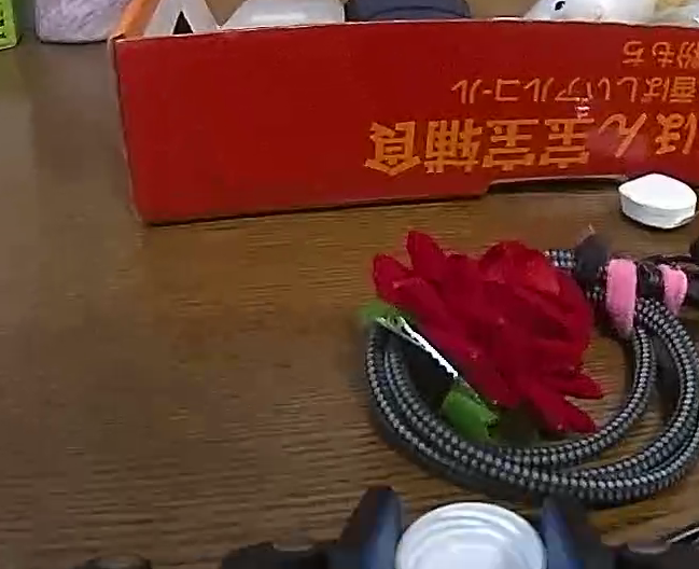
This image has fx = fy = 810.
<question>Find the depth of pixel (298, 158). Use cm. No need to be exact. Tell me briefly.</question>
<answer>Somewhere near 29cm.</answer>
<question>Please report the distance between the lens and pixel (591, 41). Use cm. No need to be exact. Tell me briefly.</question>
<answer>Estimated at 27cm.</answer>
<question>Depth to pixel (395, 184), please. Use cm. No need to be exact. Tell me briefly.</question>
<answer>Looks like 30cm.</answer>
